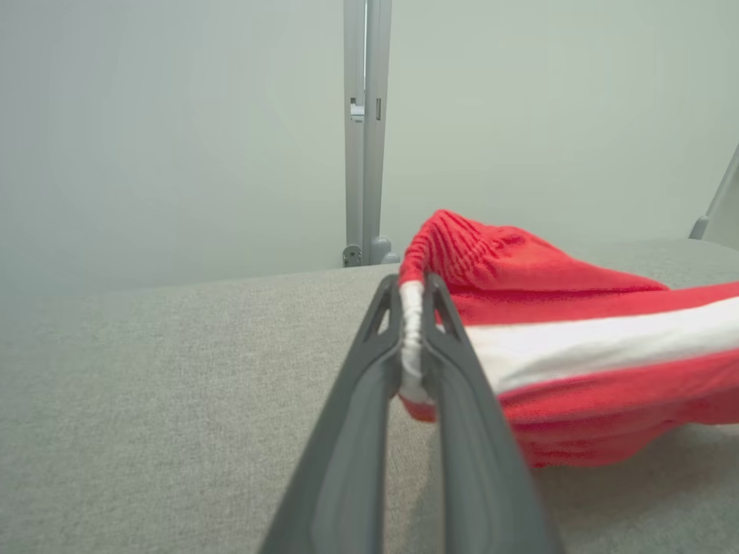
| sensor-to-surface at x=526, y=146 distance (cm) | 73.4 |
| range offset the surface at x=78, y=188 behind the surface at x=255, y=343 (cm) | 27.7 |
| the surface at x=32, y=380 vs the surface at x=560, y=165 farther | surface at x=560, y=165 |
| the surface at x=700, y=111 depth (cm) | 80.2 |
